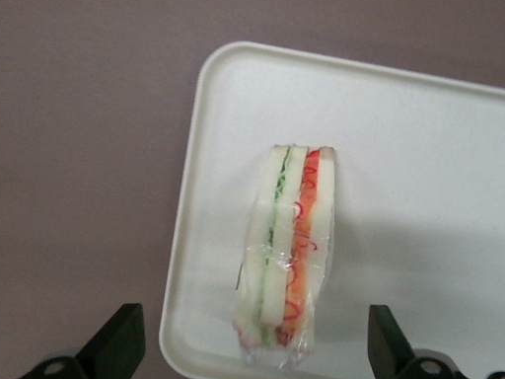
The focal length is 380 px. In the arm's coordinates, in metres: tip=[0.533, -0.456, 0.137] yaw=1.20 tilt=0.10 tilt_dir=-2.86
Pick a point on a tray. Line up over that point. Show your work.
Tray: pixel (443, 193)
Spot straight below the gripper: (272, 270)
Error right in the picture ≈ 0.122 m
Error up in the picture ≈ 0.036 m
Picture right, in the arm's axes = (cos(yaw), sin(yaw)) = (cos(1.20), sin(1.20)) = (0.362, 0.932)
Picture up, in the arm's axes = (-sin(yaw), cos(yaw)) = (-0.932, 0.362)
Move = error right × picture right + error up × picture up = 0.122 × (0.362, 0.932) + 0.036 × (-0.932, 0.362) = (0.011, 0.127) m
Target = tip + move = (0.533, -0.456) + (0.011, 0.127) = (0.544, -0.329) m
Length of the move = √(0.011² + 0.127²) = 0.127 m
Already lined up (within 0.02 m)? 0.127 ≥ 0.02, so no
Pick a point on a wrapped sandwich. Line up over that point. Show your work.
Wrapped sandwich: pixel (290, 253)
Spot straight below the gripper: (272, 270)
Error right in the picture ≈ 0.010 m
Error up in the picture ≈ 0.008 m
Picture right, in the arm's axes = (cos(yaw), sin(yaw)) = (cos(1.20), sin(1.20)) = (0.362, 0.932)
Picture up, in the arm's axes = (-sin(yaw), cos(yaw)) = (-0.932, 0.362)
Move = error right × picture right + error up × picture up = 0.010 × (0.362, 0.932) + 0.008 × (-0.932, 0.362) = (-0.004, 0.012) m
Target = tip + move = (0.533, -0.456) + (-0.004, 0.012) = (0.529, -0.444) m
Length of the move = √((-0.004)² + 0.012²) = 0.013 m
Already lined up (within 0.02 m)? 0.013 < 0.02, so yes
